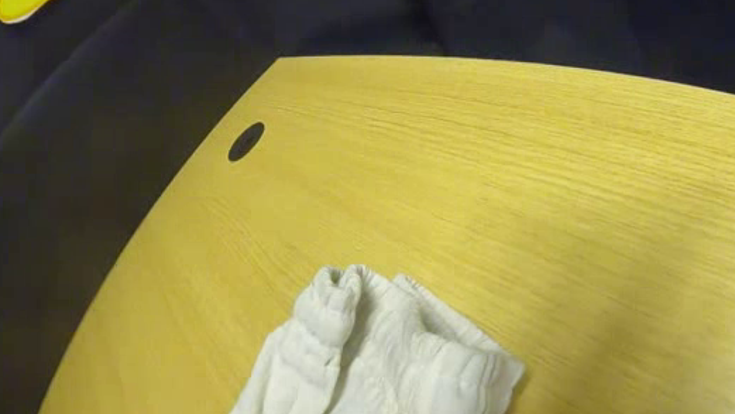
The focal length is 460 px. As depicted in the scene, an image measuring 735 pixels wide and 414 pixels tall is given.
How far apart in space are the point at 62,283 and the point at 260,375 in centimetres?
47.5

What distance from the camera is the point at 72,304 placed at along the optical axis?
1.681ft

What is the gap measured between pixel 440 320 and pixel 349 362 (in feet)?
0.14

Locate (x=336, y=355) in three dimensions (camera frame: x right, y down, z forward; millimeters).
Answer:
(-14, 67, 172)

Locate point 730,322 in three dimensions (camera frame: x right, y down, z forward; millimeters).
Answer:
(122, 43, 113)

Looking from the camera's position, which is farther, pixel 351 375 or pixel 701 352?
pixel 351 375

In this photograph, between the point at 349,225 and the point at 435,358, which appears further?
the point at 349,225

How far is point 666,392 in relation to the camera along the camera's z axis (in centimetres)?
11.4

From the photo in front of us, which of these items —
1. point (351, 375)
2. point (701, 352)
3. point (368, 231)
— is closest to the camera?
point (701, 352)

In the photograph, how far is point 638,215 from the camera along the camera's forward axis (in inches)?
6.34

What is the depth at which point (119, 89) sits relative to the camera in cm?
44.4

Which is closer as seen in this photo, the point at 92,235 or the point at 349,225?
the point at 349,225

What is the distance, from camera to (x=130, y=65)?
0.44 metres

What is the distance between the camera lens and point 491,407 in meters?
0.13

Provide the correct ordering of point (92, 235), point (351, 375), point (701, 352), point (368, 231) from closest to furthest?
point (701, 352) < point (351, 375) < point (368, 231) < point (92, 235)

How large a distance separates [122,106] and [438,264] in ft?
1.43

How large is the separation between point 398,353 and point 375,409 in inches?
1.01

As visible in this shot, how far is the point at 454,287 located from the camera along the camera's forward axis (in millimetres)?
195

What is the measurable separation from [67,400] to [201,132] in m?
0.44

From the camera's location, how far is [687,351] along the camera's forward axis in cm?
11.8

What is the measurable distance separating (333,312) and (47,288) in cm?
51.6

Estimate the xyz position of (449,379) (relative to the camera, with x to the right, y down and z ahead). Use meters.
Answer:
(0.025, 0.062, 0.132)

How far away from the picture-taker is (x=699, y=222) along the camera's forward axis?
0.14 meters
